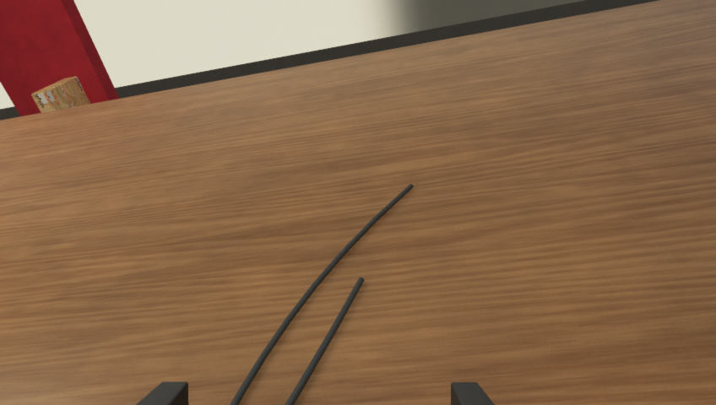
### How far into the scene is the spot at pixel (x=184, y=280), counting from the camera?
I'd estimate 27.4 centimetres.

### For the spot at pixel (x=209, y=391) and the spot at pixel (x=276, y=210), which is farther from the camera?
The spot at pixel (x=276, y=210), by depth.

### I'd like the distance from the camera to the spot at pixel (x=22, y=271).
The camera is 32.1 centimetres from the spot at pixel (x=22, y=271).

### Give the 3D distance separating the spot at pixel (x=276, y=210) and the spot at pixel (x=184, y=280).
Just about 8.2 centimetres.

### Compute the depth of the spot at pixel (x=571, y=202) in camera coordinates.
Looks like 26.9 centimetres.

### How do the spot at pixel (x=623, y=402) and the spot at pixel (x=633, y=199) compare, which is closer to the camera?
That would be the spot at pixel (x=623, y=402).

